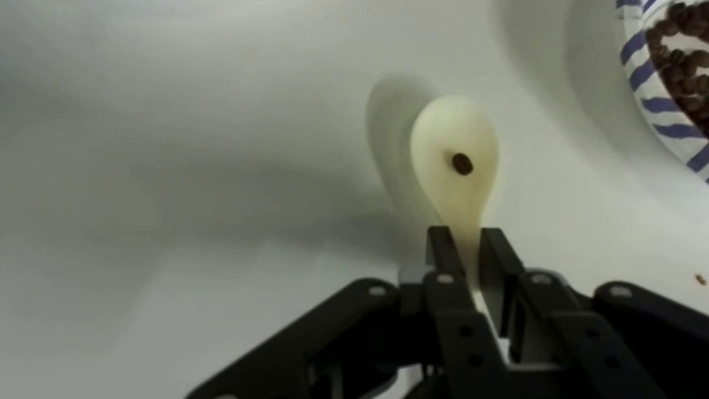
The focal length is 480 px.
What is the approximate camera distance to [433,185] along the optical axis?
0.18 m

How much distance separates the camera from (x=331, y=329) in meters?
0.10

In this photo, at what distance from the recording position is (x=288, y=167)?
0.616 ft

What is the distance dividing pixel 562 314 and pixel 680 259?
0.13m

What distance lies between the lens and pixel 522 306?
119mm

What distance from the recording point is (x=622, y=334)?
0.362ft

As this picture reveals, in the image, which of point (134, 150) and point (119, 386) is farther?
point (134, 150)

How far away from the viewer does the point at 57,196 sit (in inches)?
6.89

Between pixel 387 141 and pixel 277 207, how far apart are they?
52mm

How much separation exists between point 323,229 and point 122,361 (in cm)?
8.1

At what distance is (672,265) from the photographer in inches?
7.68

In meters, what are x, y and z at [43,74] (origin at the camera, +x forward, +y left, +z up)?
(0.187, 0.117, 0.047)

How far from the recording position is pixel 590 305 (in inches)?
4.69

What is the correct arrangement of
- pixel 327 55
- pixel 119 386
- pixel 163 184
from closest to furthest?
pixel 119 386 → pixel 163 184 → pixel 327 55

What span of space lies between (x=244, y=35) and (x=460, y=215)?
0.379ft

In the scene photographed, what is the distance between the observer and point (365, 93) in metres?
0.20

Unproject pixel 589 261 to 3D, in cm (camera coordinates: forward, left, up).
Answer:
(19.1, -9.7, -2.6)

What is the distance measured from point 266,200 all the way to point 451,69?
99mm

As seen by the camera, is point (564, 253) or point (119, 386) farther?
point (564, 253)

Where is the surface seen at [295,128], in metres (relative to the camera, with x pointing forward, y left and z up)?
(0.193, 0.023, 0.029)

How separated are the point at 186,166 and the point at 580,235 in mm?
160

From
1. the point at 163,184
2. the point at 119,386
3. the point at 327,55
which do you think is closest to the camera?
the point at 119,386

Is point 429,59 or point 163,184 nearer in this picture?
point 163,184
